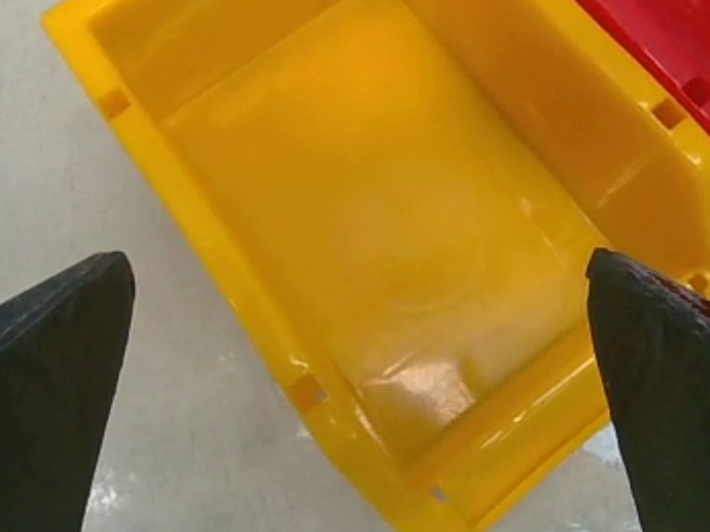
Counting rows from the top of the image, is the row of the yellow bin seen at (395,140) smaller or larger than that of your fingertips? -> Smaller.
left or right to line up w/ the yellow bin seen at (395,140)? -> Right.
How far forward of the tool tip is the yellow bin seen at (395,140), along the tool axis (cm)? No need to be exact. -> 11 cm.
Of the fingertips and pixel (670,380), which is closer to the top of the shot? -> The fingertips.
